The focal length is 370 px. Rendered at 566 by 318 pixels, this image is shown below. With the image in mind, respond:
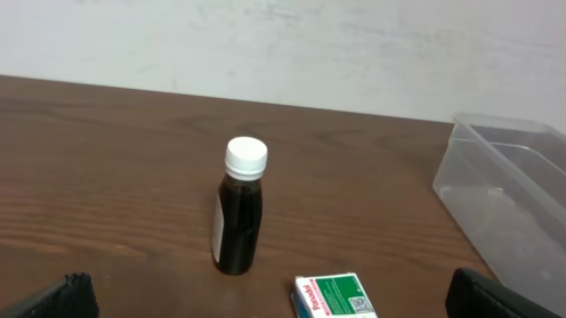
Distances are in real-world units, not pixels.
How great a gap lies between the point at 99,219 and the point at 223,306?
146 mm

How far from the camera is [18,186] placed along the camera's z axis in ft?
1.15

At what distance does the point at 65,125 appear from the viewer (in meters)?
0.46

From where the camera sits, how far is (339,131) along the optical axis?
58.1cm

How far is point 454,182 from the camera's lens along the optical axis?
1.443 ft

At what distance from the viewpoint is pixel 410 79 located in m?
0.63

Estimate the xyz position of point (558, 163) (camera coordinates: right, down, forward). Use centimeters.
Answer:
(31.0, 0.5, 43.2)

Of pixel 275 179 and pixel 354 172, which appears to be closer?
pixel 275 179

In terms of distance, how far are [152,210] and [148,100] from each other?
26.0 centimetres

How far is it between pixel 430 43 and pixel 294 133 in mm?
269

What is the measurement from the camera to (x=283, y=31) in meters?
0.57

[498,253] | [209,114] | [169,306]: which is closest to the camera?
[169,306]

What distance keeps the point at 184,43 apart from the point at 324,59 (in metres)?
0.22

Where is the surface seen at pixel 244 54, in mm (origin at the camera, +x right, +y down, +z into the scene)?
(-61, -165, 580)

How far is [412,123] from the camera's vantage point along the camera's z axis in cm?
65.7

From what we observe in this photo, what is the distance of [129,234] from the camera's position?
325mm

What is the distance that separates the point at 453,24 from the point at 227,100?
1.233 ft

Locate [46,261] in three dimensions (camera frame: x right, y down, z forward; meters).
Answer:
(-0.190, 0.082, 0.284)

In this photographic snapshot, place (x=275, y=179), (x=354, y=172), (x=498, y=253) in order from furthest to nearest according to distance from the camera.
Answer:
1. (x=354, y=172)
2. (x=275, y=179)
3. (x=498, y=253)

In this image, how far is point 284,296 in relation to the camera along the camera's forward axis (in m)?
0.30

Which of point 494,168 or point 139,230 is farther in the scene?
point 494,168

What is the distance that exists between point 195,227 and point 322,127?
0.30 meters

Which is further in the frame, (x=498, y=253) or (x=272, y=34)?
(x=272, y=34)
